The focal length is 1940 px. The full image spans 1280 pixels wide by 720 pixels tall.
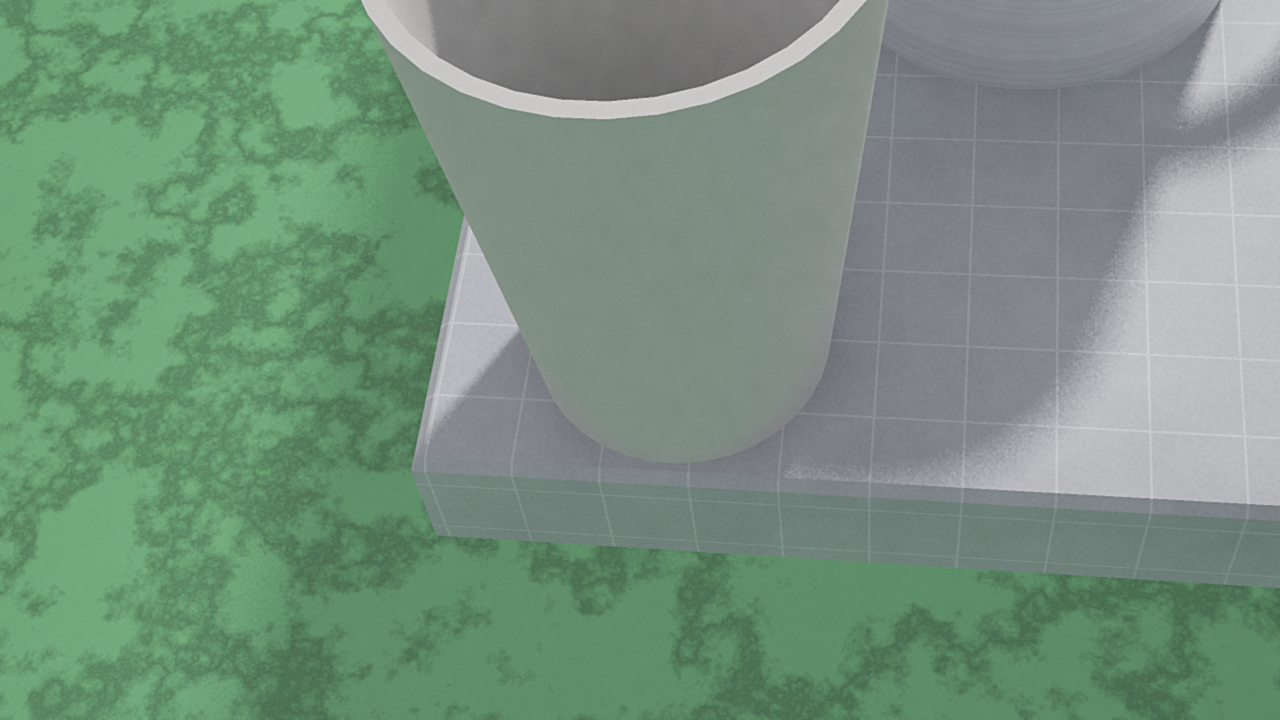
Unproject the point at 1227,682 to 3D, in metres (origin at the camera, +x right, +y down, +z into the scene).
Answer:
(0.340, 0.186, 1.121)

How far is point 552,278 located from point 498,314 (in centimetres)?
7.8

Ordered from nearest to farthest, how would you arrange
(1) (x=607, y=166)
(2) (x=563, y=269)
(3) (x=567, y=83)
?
(1) (x=607, y=166), (2) (x=563, y=269), (3) (x=567, y=83)

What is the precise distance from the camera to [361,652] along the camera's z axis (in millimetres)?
1185

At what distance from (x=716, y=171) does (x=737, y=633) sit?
91.8 cm

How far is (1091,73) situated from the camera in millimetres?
393

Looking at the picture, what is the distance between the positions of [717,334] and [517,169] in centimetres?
5.5

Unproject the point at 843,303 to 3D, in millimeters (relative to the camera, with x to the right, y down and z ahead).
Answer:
(39, -11, 372)

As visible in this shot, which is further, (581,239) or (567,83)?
(567,83)

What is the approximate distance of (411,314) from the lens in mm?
1318

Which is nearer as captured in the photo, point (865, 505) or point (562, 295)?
point (562, 295)

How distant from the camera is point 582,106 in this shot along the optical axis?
25.7cm

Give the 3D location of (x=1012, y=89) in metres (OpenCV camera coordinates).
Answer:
(0.076, -0.055, 0.396)

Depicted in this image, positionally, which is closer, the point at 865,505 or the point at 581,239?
the point at 581,239

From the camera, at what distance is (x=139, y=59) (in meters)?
1.471

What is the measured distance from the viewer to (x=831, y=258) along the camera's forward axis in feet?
1.050

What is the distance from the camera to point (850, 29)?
26.4cm

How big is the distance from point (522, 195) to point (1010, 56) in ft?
0.480

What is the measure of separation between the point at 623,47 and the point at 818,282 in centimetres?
5.9

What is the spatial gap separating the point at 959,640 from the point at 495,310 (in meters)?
0.821

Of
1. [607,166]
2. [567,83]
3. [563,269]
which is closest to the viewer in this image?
[607,166]

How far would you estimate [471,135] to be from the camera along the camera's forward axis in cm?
27.1

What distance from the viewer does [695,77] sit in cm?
35.1
